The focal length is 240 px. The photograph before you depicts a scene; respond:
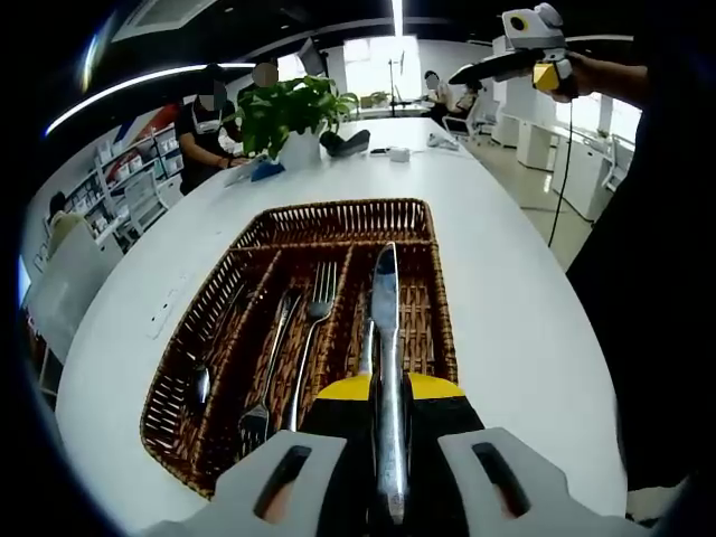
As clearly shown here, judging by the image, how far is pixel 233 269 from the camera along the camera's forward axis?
0.262 meters

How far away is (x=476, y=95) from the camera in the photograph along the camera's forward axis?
1939 mm

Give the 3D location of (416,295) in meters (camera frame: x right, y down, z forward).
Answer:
(0.037, 0.021, 0.241)

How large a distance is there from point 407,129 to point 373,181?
813 millimetres

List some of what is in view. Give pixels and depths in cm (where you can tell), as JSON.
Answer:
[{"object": "cable", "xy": [565, 167]}, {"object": "spoon", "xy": [201, 385], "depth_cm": 16.2}, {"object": "silver knife", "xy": [387, 324], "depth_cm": 13.2}, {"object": "long white table", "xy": [505, 280], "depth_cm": 25.2}, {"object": "potted plant", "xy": [286, 111], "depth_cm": 47.3}, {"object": "brown wicker utensil basket", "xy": [336, 207], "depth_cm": 31.4}]

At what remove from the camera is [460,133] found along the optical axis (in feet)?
7.661

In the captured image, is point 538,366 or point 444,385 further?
point 538,366

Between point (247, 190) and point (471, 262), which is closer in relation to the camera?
point (471, 262)

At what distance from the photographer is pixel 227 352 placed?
0.154 meters

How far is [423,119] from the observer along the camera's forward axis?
4.834 feet

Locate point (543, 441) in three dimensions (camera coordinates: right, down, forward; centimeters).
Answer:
(13.0, 13.2, 11.9)

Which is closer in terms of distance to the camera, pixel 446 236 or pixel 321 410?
pixel 321 410

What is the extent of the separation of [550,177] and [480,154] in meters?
1.153

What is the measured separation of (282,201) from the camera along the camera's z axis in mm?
472

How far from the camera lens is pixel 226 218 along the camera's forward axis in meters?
0.457

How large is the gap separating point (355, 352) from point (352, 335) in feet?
0.063

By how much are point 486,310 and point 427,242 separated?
0.092m

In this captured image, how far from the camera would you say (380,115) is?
272.4 centimetres
